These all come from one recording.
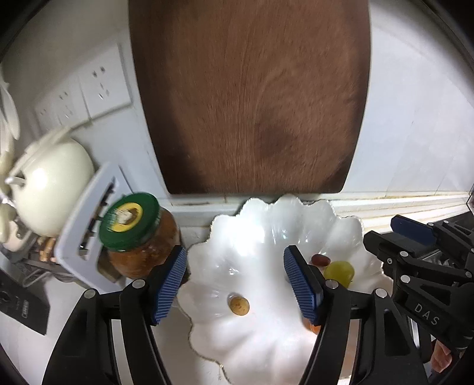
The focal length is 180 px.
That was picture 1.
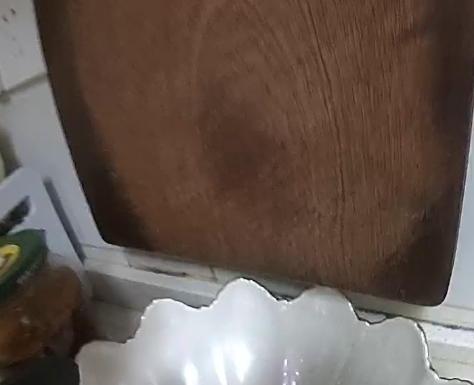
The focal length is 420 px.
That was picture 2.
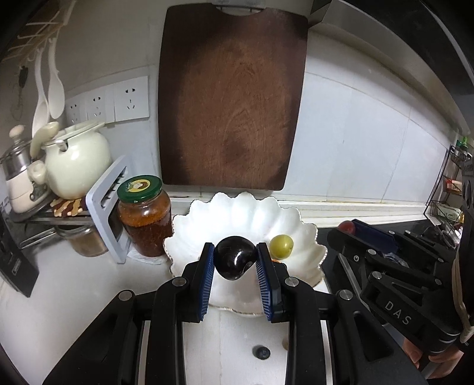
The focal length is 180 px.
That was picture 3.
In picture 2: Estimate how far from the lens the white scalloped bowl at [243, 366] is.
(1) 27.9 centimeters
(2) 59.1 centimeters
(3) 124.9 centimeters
1
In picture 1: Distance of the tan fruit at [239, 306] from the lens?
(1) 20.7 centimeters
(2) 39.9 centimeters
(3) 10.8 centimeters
1
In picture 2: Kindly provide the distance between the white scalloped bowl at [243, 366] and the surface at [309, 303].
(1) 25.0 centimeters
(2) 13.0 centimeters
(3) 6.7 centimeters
3
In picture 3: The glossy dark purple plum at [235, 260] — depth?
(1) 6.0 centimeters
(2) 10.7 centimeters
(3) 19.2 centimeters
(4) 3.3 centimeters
2
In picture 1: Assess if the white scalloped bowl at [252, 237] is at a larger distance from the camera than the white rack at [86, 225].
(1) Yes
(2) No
1
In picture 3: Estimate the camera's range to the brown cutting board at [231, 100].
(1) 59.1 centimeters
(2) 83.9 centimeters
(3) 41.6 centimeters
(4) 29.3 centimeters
4
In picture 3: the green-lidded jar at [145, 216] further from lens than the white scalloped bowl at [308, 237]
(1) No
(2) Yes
1
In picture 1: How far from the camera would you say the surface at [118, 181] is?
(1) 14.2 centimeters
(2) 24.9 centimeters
2
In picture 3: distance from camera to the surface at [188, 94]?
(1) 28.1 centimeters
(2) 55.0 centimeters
1
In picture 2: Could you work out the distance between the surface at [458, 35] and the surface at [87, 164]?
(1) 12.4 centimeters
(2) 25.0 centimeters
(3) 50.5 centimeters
2
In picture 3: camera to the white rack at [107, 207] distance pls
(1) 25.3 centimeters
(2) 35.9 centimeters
1
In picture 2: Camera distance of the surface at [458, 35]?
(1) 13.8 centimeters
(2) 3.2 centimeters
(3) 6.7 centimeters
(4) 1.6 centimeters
1
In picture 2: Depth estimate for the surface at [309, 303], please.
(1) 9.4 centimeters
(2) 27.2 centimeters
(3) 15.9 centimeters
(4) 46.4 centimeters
2
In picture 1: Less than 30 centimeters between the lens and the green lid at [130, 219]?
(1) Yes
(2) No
1
